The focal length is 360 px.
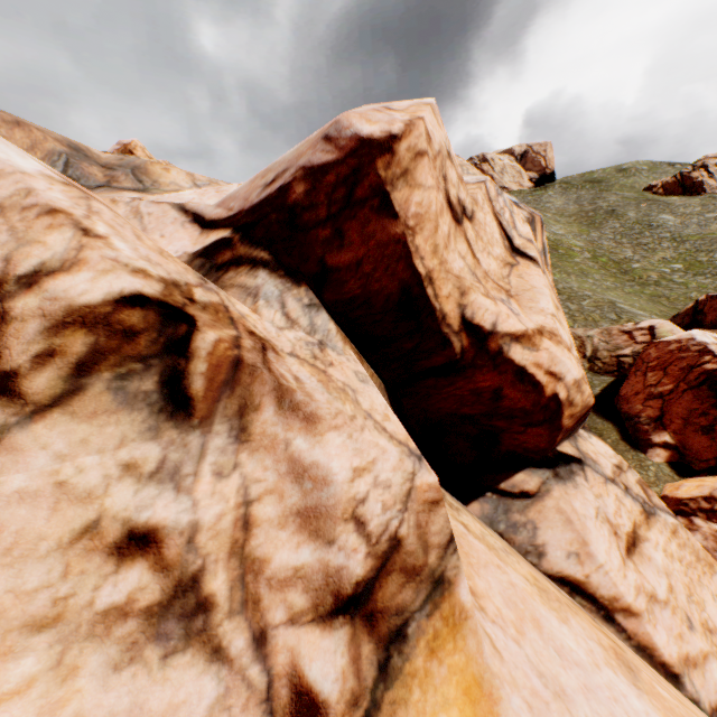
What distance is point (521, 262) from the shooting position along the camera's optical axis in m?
10.3

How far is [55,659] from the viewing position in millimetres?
3086

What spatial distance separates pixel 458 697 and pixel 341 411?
3547 millimetres

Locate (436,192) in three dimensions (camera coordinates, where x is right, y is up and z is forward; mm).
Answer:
(1479, 3160, 6809)

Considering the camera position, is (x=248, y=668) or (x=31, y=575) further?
(x=248, y=668)

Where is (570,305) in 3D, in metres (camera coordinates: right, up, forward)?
(17.41, 4.36, 29.41)

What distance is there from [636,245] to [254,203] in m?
54.3

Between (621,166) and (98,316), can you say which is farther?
(621,166)

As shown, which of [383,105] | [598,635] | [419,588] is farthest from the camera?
[383,105]

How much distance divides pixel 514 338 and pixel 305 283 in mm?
4525

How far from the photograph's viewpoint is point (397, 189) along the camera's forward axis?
6.15m

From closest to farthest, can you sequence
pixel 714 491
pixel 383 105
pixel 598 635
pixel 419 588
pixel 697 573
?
pixel 419 588 → pixel 598 635 → pixel 383 105 → pixel 697 573 → pixel 714 491

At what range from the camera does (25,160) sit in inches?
177

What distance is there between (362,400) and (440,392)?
3.00 m

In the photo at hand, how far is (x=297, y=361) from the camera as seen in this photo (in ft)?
17.6

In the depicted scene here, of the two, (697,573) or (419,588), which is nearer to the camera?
(419,588)

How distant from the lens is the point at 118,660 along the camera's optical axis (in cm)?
329

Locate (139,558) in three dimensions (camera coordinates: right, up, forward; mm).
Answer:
(-2167, -1978, 3547)

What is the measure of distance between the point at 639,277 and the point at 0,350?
4750cm

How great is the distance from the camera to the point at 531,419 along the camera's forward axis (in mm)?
7996

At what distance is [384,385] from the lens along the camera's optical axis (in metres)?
7.33

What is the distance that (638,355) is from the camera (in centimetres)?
2127

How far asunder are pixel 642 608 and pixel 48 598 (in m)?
10.2
